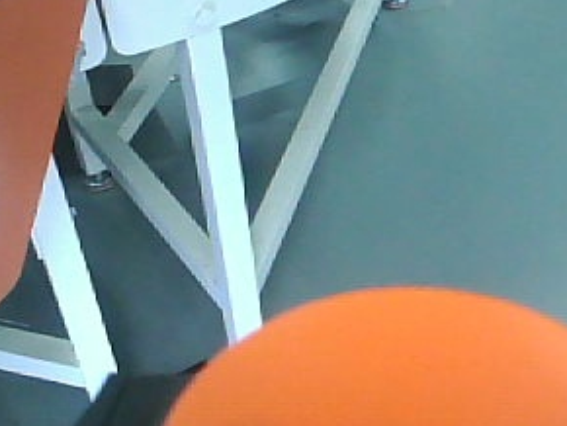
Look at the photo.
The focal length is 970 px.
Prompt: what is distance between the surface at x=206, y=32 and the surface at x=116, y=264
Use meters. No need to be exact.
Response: approximately 0.72 m

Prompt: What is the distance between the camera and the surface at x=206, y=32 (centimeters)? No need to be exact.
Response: approximately 93 cm

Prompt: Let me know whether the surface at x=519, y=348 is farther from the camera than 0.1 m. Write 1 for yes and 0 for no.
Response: 0

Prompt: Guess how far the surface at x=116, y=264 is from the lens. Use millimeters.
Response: approximately 1577 mm

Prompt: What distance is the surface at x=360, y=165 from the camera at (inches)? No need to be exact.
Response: approximately 68 in

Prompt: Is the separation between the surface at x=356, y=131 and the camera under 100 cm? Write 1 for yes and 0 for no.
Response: 0

